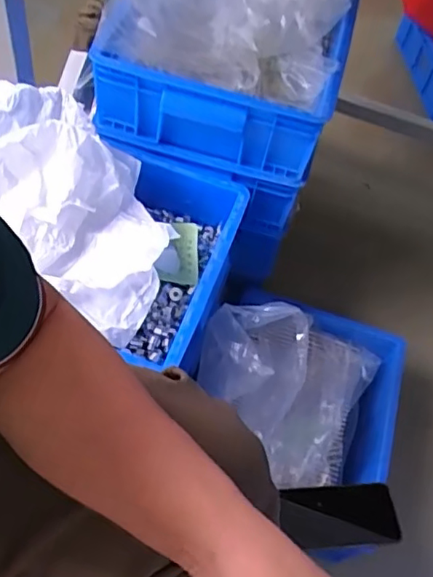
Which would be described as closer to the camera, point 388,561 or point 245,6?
point 245,6

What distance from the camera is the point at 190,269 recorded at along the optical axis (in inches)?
28.98

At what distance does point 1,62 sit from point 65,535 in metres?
0.553

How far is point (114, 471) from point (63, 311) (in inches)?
4.76

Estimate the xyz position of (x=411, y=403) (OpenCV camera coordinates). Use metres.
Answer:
(0.327, 0.195, 0.960)

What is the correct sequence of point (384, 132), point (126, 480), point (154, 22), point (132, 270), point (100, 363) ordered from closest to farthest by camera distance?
point (126, 480)
point (100, 363)
point (132, 270)
point (154, 22)
point (384, 132)

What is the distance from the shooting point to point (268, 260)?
87.0 cm

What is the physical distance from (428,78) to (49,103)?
1152mm

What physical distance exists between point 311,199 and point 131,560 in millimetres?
983

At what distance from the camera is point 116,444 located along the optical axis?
315mm

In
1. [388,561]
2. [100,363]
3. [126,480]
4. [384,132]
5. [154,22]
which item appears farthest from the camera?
[384,132]

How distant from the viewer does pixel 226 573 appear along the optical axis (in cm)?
27.3

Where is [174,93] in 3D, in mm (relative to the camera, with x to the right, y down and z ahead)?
(-52, -232, 697)

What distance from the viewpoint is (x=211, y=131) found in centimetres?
73.5

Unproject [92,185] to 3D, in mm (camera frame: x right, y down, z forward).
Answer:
(-150, -123, 691)

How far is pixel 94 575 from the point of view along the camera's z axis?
40.0 centimetres

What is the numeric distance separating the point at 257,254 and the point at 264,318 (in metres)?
0.199

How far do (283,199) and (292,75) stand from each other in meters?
0.156

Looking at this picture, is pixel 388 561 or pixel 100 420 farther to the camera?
pixel 388 561

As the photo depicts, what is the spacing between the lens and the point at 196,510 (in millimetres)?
292

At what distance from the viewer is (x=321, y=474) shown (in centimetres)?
76.4

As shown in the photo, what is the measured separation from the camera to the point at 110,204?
2.254 feet

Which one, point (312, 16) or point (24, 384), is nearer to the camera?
point (24, 384)
